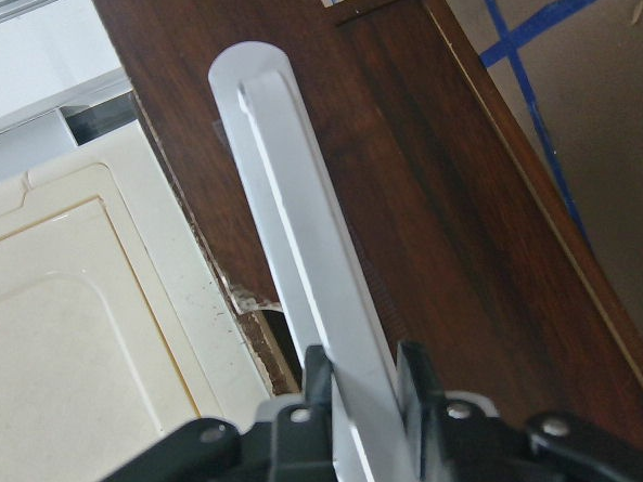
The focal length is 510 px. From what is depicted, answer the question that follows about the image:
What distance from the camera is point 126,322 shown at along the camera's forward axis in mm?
287

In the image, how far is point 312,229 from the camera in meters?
0.143

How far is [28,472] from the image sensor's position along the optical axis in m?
0.273

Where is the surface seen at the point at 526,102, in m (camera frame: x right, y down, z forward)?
(0.119, -0.080, 0.291)

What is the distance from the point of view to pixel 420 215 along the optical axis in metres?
0.181

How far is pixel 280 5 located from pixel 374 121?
5.5cm

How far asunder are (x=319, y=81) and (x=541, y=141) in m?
0.170

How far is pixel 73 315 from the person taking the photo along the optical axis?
0.941 ft

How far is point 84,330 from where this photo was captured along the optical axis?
28.6 cm

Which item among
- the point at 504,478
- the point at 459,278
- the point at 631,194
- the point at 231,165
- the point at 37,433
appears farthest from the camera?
the point at 37,433

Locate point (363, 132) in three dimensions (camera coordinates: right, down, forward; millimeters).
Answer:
(15, -39, 181)

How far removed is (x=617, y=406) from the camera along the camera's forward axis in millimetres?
285

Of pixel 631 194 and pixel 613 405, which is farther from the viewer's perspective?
pixel 613 405

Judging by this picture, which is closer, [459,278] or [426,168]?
[459,278]

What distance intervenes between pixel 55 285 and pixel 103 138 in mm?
90

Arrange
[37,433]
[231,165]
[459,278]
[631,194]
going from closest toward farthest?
[231,165] < [459,278] < [631,194] < [37,433]

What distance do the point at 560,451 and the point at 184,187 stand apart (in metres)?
0.135

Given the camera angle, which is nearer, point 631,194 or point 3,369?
point 631,194

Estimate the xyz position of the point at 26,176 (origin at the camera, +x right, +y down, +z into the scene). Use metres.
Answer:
(-0.171, -0.038, 0.297)

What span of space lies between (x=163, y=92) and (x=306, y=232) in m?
0.080

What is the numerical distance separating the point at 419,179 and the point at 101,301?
0.641ft

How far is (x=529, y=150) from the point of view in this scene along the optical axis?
305 mm

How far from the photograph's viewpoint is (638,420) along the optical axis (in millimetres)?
284
